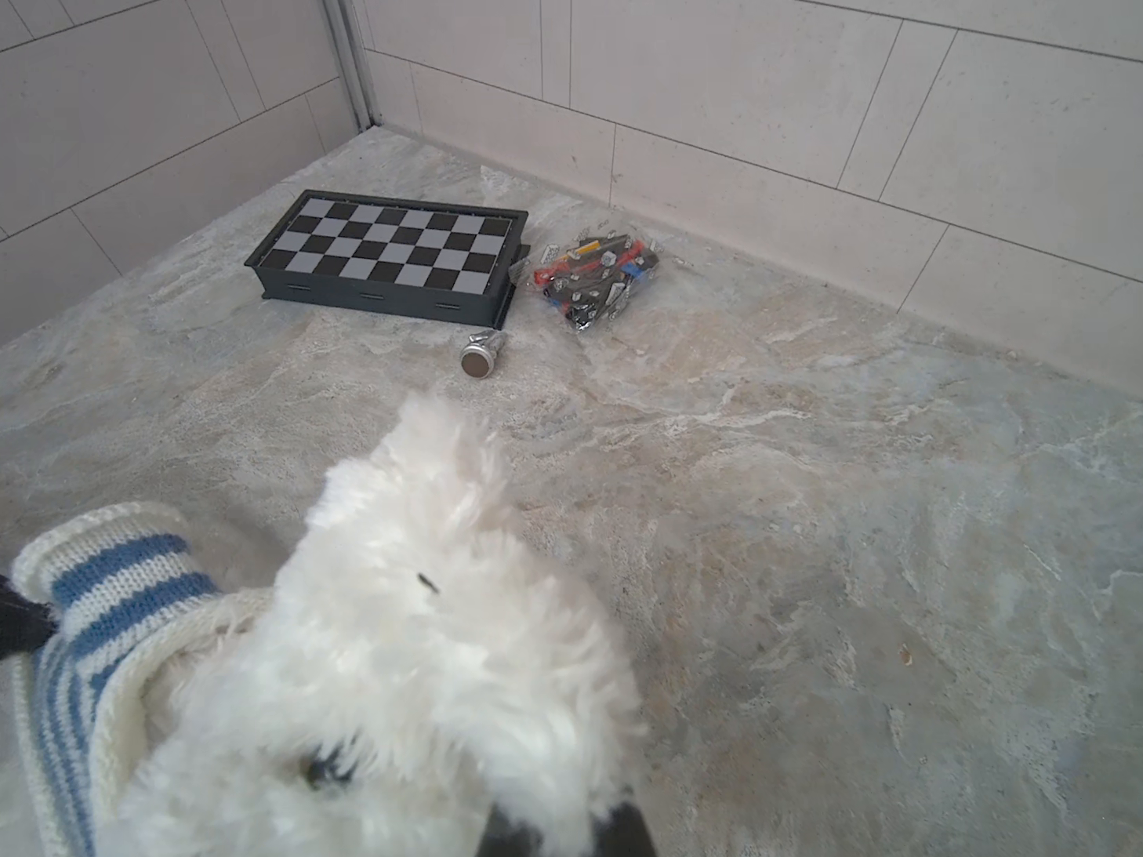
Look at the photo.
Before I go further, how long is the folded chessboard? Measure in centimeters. Approx. 24.9 cm.
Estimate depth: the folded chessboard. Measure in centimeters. Approx. 50.3 cm.
